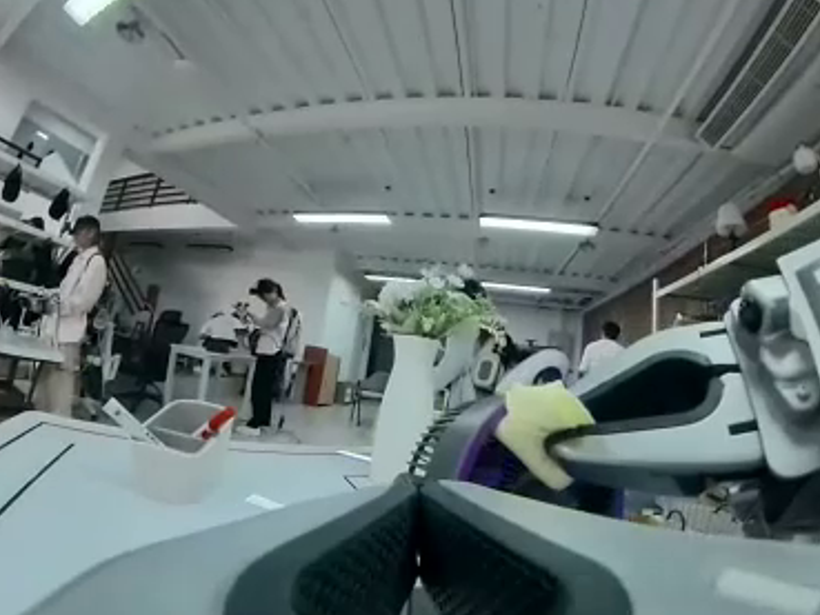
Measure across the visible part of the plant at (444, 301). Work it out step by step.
True size ≈ 18.4 cm
Edge pixels: (374, 301), (487, 301)
Apparent size = 487 - 374 = 113 px
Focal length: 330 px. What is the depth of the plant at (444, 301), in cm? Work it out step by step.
Distance = focal length × true size / apparent size = 330 × 18.4 / 113 = 53.7 cm
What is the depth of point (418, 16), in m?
1.59
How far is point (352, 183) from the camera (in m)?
3.67
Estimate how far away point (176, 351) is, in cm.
304.6
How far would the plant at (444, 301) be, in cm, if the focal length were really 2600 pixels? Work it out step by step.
Distance = focal length × true size / apparent size = 2600 × 18.4 / 113 = 423.4 cm
